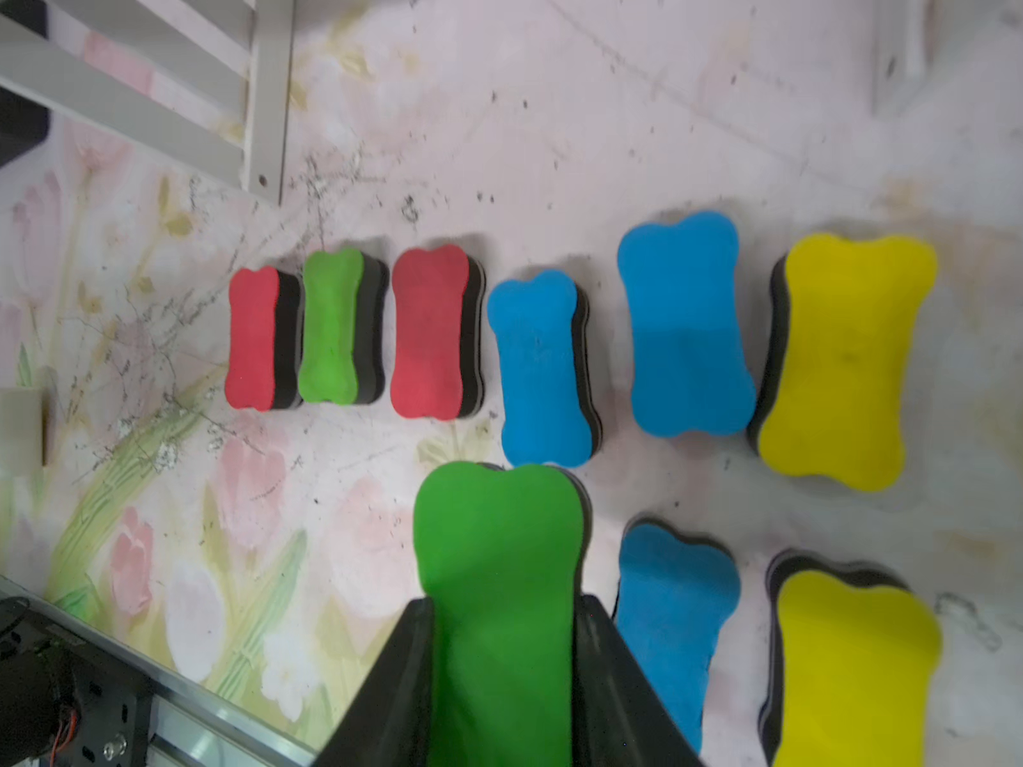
Q1. Actual length of the blue eraser at column 693, row 390, please.
A1. The estimated length of the blue eraser at column 693, row 390 is 6.6 centimeters.

Q2. What is the distance between the camera and the blue eraser at column 693, row 390?
A2. Judging by eye, the blue eraser at column 693, row 390 is 14.5 centimeters from the camera.

